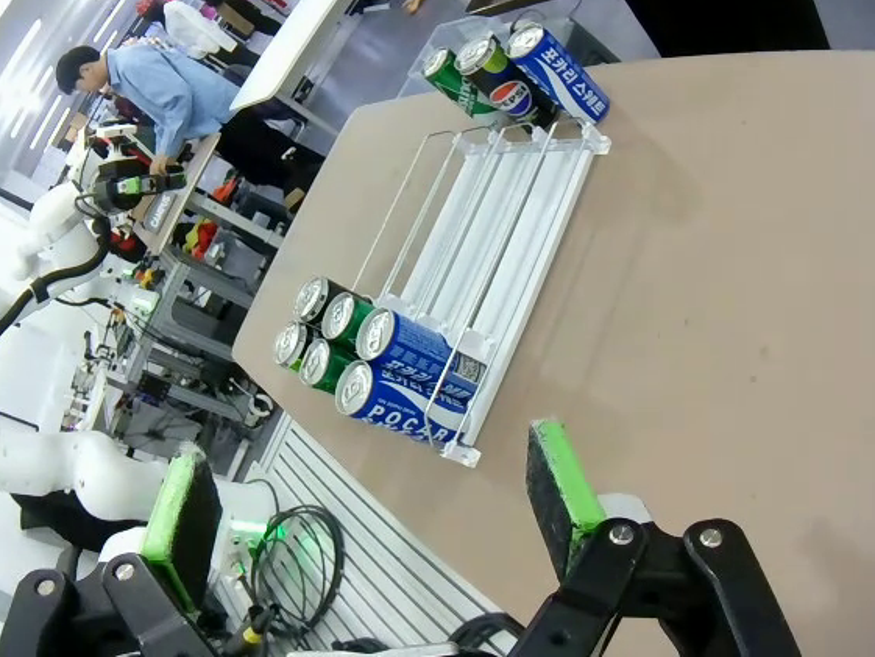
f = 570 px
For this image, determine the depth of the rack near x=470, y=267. 67.4 cm
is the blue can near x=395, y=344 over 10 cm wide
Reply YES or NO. NO
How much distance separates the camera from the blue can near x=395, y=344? 50.4 cm
